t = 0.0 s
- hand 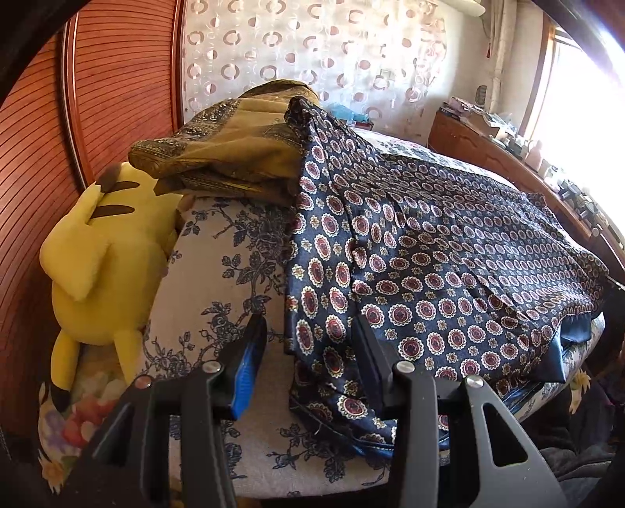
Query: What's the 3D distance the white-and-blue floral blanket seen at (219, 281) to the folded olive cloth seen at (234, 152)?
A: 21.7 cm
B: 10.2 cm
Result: B
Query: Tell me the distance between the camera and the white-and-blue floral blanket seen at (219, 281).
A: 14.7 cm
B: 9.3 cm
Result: A
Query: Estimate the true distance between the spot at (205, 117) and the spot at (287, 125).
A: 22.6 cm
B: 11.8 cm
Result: B
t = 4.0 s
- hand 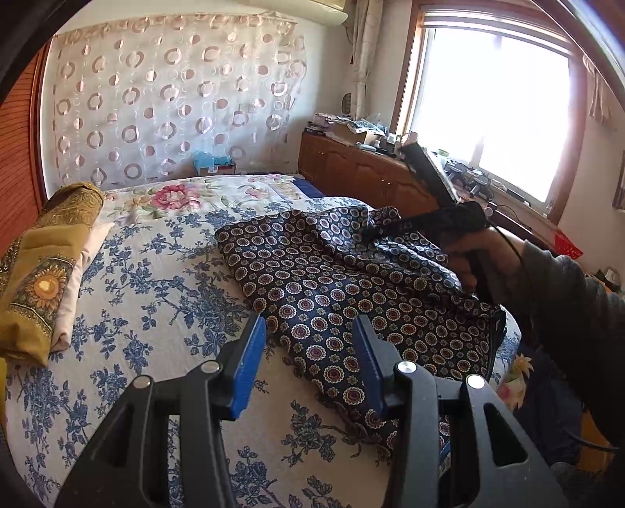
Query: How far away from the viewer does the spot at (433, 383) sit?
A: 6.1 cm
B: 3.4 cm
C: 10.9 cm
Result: A
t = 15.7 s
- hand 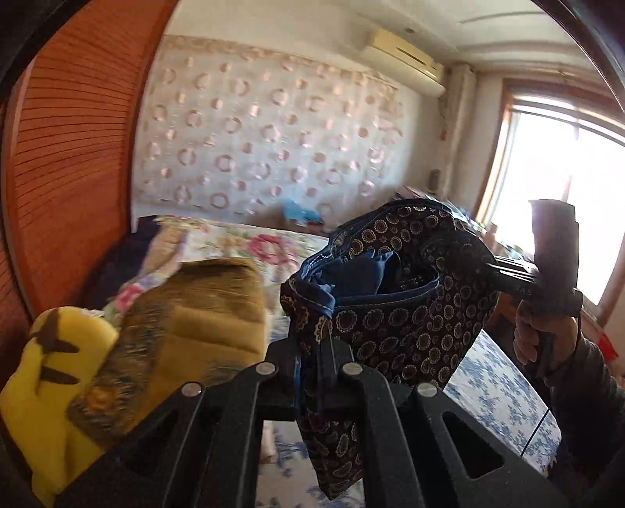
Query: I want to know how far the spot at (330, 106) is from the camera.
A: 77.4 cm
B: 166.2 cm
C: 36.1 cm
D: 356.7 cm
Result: B
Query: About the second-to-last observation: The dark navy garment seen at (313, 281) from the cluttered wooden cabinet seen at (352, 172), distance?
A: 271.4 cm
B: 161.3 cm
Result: B
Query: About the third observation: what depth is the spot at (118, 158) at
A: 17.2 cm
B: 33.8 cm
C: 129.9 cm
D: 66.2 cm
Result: D
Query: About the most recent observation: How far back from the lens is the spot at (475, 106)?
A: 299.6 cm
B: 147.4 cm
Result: B
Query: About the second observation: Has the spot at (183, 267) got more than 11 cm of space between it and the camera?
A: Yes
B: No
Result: A
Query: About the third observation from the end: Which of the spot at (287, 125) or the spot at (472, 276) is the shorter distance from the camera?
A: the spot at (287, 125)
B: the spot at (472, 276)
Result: B
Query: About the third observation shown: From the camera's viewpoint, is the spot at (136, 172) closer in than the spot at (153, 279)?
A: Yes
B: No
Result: B
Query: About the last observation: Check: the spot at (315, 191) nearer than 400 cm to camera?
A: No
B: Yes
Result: B
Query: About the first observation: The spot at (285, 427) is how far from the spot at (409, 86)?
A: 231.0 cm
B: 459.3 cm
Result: A
